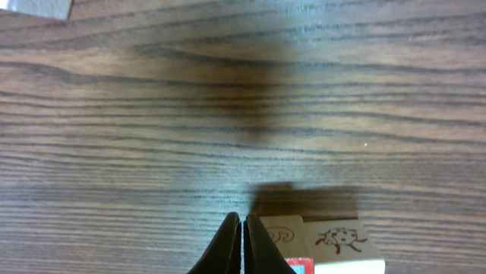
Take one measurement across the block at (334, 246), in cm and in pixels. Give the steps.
Physical size ≈ 3.0 cm
Opposite edges: (310, 246), (376, 246)
Apparent size = 376 - 310 = 66 px
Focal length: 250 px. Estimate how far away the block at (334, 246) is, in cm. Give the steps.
Distance = focal length · physical size / apparent size = 250 · 3.0 / 66 = 11.4 cm
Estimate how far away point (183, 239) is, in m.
0.144
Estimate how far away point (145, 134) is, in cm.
12.5
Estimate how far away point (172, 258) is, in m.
0.149
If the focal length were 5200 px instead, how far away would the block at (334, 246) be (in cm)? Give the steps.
Distance = focal length · physical size / apparent size = 5200 · 3.0 / 66 = 236.4 cm
